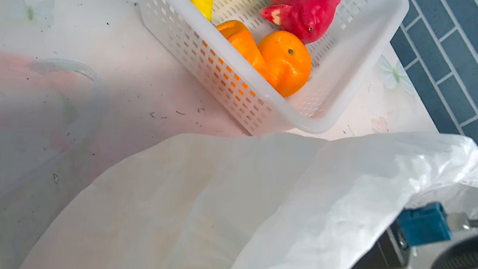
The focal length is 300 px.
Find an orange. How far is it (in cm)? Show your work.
Position in the image: (287, 70)
Opposite edges: (262, 39), (306, 83)
Size in pixels = sqrt((306 - 262)^2 + (83 - 39)^2) = 62 px
Real size: about 7.0 cm
Depth = focal length * real size / size in pixels = 300 * 7.0 / 62 = 33.9 cm
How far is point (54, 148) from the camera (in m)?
0.27
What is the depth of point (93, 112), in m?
0.29
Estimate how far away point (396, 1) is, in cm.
43.9
